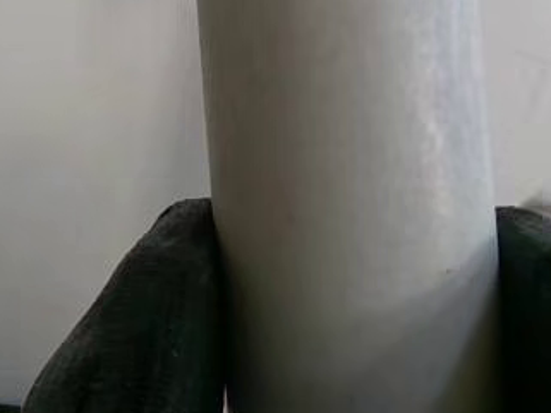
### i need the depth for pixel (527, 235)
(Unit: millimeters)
Somewhere near 80 mm.

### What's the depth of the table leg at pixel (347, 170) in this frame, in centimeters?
Somewhere near 7.3 cm.

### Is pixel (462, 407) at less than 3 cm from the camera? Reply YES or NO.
NO

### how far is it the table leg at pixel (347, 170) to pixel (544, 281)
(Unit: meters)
Looks like 0.024 m.

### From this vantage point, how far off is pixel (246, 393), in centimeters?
Estimated at 8.3 cm.

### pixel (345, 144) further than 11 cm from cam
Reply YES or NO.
NO

